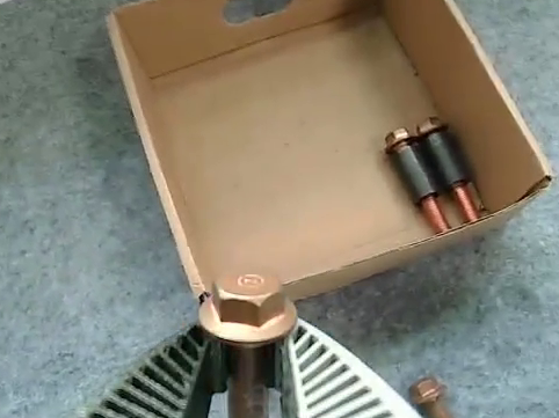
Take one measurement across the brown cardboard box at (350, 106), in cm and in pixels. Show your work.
True size: about 17.7 cm
Opposite edges: (152, 172), (488, 61)
Size in the image = sqrt((488 - 152)^2 + (172 - 61)^2) = 354 px
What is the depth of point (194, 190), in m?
0.322
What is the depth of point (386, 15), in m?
0.342
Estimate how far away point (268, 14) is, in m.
0.356
